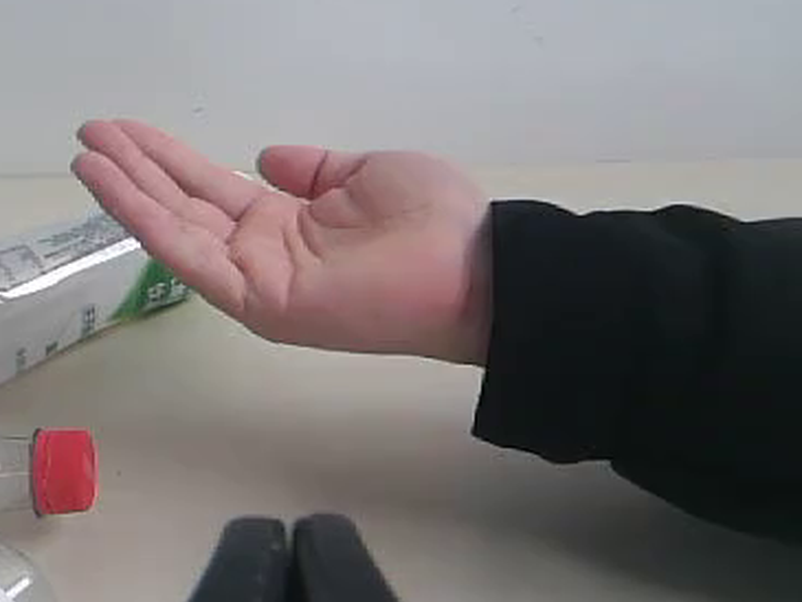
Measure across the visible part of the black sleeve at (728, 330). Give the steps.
Physical span ≈ 9.0 cm
Edges: (728, 521), (729, 220)
Span in the image = √((729 - 728)² + (521 - 220)²) = 301 px
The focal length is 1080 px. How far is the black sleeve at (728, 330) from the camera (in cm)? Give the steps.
Distance = focal length · physical span / span in the image = 1080 · 9.0 / 301 = 32.3 cm
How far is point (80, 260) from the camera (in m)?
0.501
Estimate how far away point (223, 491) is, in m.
0.435
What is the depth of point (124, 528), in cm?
42.0
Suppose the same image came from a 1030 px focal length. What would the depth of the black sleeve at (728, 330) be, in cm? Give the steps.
Distance = focal length · physical span / span in the image = 1030 · 9.0 / 301 = 30.8 cm
